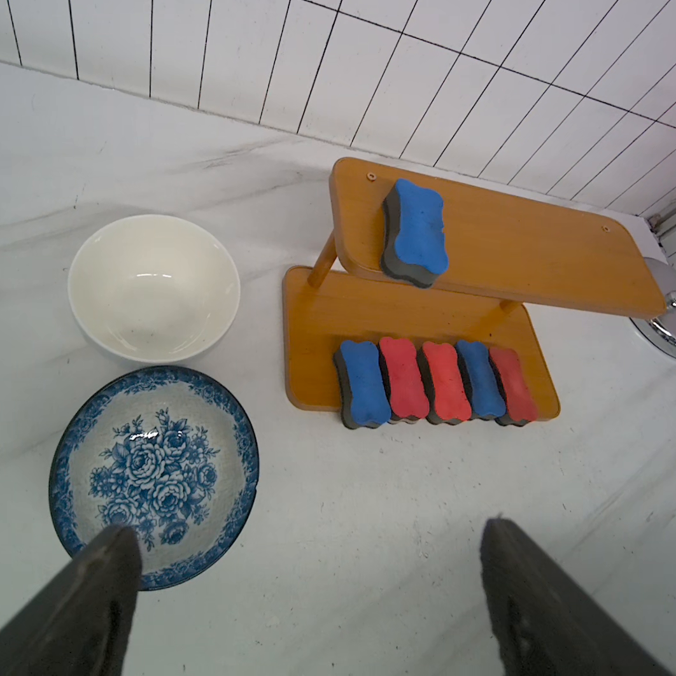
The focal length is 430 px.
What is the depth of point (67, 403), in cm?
30.7
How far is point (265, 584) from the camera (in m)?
0.29
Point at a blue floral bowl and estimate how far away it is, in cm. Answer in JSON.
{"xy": [155, 464], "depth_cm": 29.7}
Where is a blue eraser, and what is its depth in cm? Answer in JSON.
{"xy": [486, 398], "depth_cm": 38.7}
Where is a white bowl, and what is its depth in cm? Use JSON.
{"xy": [151, 271], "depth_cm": 35.7}
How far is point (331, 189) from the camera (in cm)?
30.0
